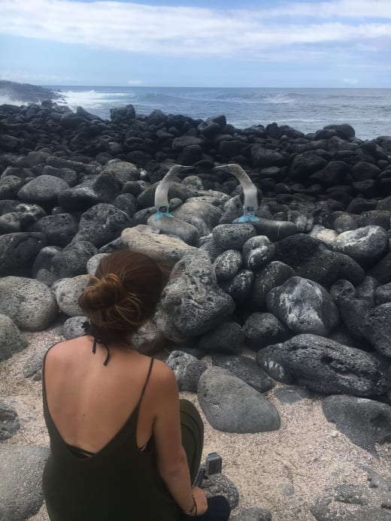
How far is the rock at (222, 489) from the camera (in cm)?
253.9
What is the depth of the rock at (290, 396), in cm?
345.3
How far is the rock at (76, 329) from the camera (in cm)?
408.6
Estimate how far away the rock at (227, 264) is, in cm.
456.6
